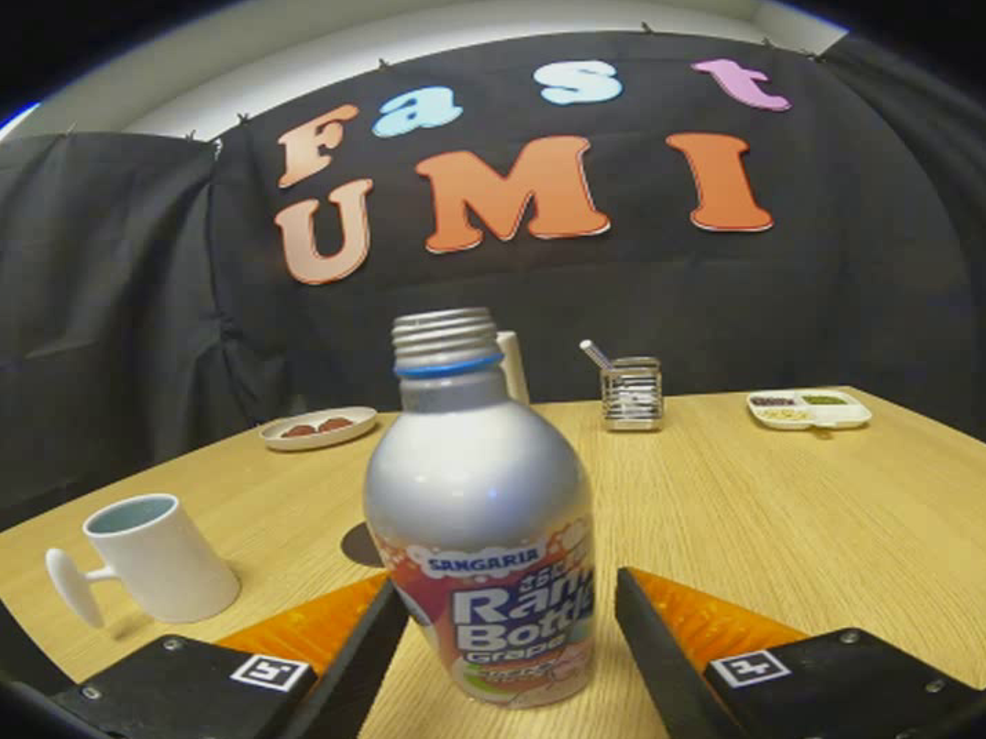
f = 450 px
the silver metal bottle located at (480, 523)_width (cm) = 6
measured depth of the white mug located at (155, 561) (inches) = 8
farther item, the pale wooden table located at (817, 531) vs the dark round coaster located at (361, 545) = dark round coaster
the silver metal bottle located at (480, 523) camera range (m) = 0.11
